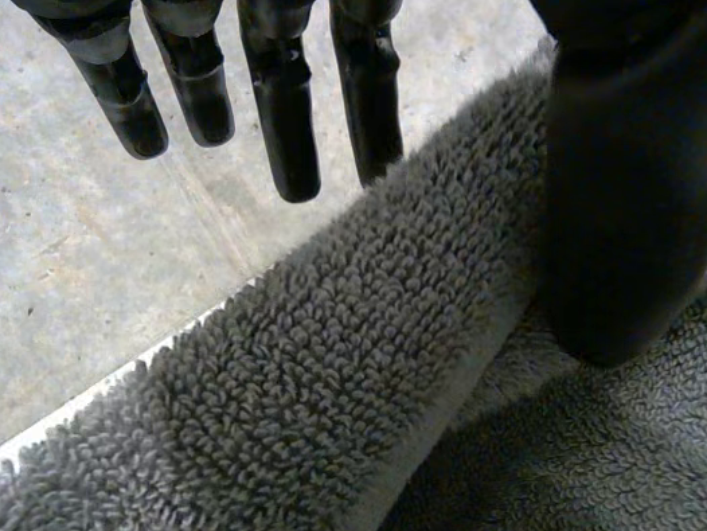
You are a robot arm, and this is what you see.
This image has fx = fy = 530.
Can you tell me which is farther away, the spot at pixel [253, 276] or the spot at pixel [480, 34]? Answer: spot at pixel [480, 34]
Tell me the distance between the camera and the spot at pixel [71, 248]. In m, please. Leave out the unit. Answer: 0.553
What is the true 3D distance from the spot at pixel [32, 342] to the spot at pixel [480, 34]? In m, please. Leave out the unit. Answer: 0.682
What's the camera's distance to the spot at pixel [152, 43]? In m, please. Leave out the unit. Answer: 0.576
